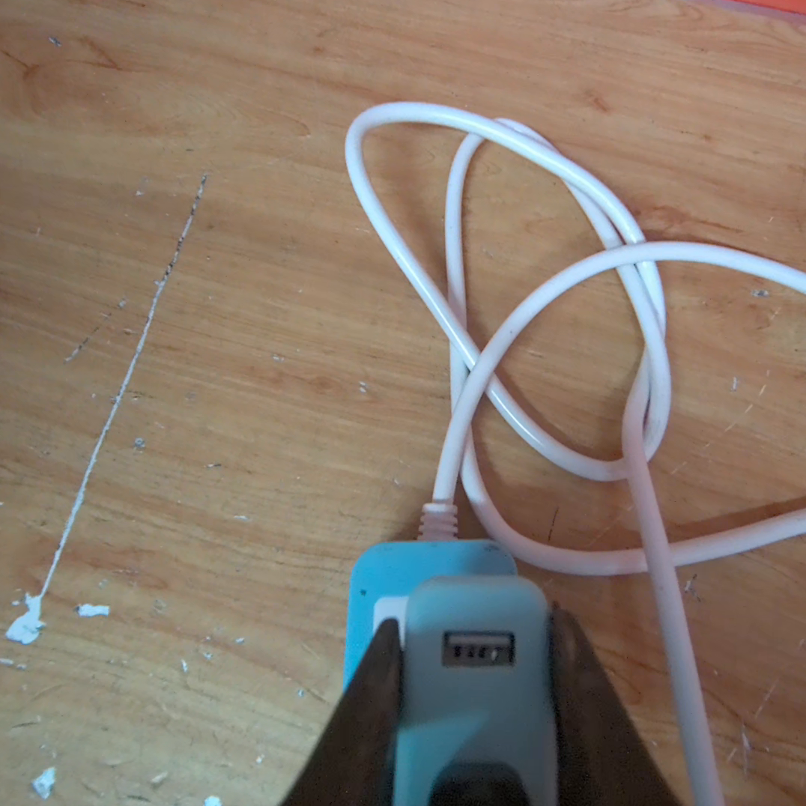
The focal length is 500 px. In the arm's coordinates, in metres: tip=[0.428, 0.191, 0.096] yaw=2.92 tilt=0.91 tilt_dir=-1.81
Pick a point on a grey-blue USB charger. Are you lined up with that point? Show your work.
Grey-blue USB charger: pixel (476, 667)
Spot straight below the gripper: (482, 645)
Error right in the image: about -0.002 m
Error up in the image: about -0.002 m
Image right, in the arm's axes = (cos(yaw), sin(yaw)) = (cos(2.92), sin(2.92)) = (-0.976, 0.220)
Image up, in the arm's axes = (-sin(yaw), cos(yaw)) = (-0.220, -0.976)
Move = error right * image right + error up * image up = -0.002 * (-0.976, 0.220) + (-0.002) * (-0.220, -0.976) = (0.002, 0.002) m
Target = tip + move = (0.428, 0.191) + (0.002, 0.002) = (0.430, 0.193) m
Distance to move = sqrt(0.002^2 + 0.002^2) = 0.003 m
Lined up (within 0.02 m)? 0.003 < 0.02, so yes
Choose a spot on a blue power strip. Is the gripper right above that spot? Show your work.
Blue power strip: pixel (383, 574)
Spot straight below the gripper: (482, 645)
Error right in the image: about -0.027 m
Error up in the image: about 0.014 m
Image right, in the arm's axes = (cos(yaw), sin(yaw)) = (cos(2.92), sin(2.92)) = (-0.976, 0.220)
Image up, in the arm's axes = (-sin(yaw), cos(yaw)) = (-0.220, -0.976)
Move = error right * image right + error up * image up = -0.027 * (-0.976, 0.220) + 0.014 * (-0.220, -0.976) = (0.023, -0.020) m
Target = tip + move = (0.428, 0.191) + (0.023, -0.020) = (0.451, 0.171) m
Distance to move = sqrt(0.023^2 + (-0.020)^2) = 0.030 m
Lined up (within 0.02 m)? 0.030 >= 0.02, so no
